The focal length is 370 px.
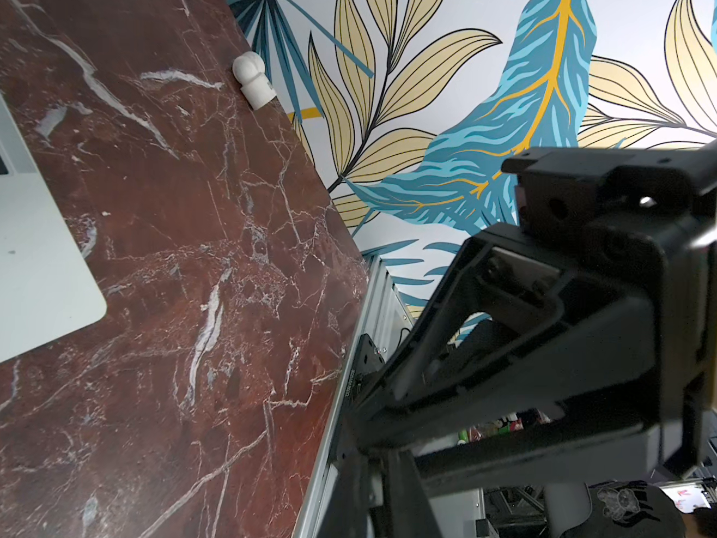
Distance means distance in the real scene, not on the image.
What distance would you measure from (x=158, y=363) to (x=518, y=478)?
0.869 feet

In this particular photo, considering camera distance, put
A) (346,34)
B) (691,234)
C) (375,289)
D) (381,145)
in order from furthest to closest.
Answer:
(375,289), (381,145), (346,34), (691,234)

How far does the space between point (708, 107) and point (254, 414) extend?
0.738 m

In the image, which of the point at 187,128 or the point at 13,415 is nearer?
the point at 13,415

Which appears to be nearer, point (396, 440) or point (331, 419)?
point (396, 440)

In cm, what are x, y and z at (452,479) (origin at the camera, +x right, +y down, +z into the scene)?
(2.6, 5.4, 10.1)

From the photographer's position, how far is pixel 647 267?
0.083 m

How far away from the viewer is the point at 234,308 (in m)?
0.367

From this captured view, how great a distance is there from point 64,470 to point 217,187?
260 mm

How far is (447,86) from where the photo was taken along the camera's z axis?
1.899ft

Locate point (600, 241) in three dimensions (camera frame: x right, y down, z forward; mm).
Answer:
(63, -7, 92)

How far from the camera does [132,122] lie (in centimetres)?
32.5

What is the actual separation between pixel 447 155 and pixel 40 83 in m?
0.533

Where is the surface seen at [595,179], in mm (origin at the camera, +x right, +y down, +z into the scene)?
(63, -22, 94)

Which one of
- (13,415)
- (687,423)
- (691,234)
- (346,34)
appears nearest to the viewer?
(691,234)

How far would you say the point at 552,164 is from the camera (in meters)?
0.111

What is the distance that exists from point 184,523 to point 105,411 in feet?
0.303

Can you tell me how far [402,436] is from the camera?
0.316 ft

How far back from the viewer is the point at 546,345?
8.7 cm

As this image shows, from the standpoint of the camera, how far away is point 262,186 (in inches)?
18.60

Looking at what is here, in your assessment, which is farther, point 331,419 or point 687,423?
point 331,419

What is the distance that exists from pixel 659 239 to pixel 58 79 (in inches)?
14.67

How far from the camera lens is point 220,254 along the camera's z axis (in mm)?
372
